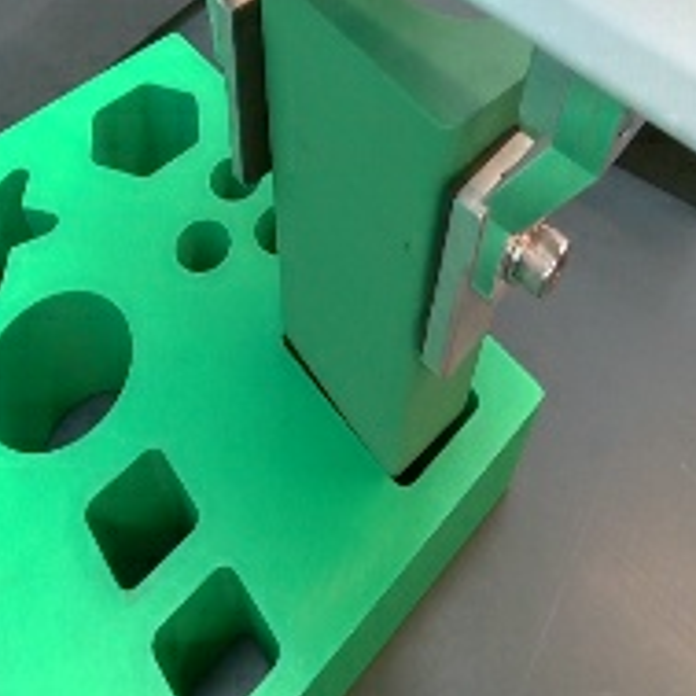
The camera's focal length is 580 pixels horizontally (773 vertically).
shallower of the spot at pixel (543,649) and the spot at pixel (285,152): the spot at pixel (285,152)
dist the spot at pixel (521,598) to the spot at pixel (285,395): 0.10 metres
d(the spot at pixel (340,197), the spot at pixel (333,325)): 0.04 metres
the spot at pixel (521,598) z distance from camera: 0.21 metres
3D distance between the spot at pixel (543,649) and the spot at pixel (285,152): 0.15 metres
camera-to-spot at pixel (340,197) distance: 0.14 metres
